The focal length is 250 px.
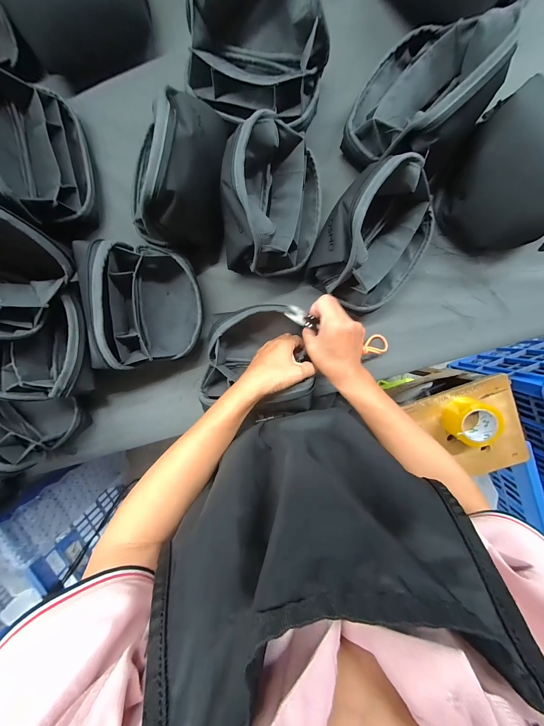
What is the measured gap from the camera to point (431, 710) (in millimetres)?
104

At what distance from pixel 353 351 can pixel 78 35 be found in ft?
1.82

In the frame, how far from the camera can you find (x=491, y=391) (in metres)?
0.64

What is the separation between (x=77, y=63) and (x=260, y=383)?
524 millimetres

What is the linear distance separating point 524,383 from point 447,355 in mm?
712

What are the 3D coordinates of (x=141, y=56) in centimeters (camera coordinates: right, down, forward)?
(-19.0, -44.4, 36.3)

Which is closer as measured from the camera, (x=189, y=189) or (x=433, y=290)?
(x=189, y=189)

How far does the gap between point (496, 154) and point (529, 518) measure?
106.1cm

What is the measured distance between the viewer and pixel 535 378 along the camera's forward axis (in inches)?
32.40

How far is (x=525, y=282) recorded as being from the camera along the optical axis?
0.38m

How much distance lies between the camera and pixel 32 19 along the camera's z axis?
31.4 cm

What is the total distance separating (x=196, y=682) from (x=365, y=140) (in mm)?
510

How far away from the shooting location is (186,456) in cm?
27.0

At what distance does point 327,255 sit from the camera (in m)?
0.30

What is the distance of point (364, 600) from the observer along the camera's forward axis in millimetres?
107

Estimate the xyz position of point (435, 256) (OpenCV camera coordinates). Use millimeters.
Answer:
(255, -167, 393)

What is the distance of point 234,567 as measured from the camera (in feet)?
0.51

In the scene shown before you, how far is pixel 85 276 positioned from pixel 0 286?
100 mm

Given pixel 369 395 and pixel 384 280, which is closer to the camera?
pixel 369 395

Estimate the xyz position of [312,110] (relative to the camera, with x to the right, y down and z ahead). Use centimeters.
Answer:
(4.9, -31.2, 31.0)

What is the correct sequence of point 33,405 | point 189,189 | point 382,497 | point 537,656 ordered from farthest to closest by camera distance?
point 33,405, point 189,189, point 382,497, point 537,656

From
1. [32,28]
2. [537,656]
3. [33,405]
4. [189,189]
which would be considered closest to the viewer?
[537,656]
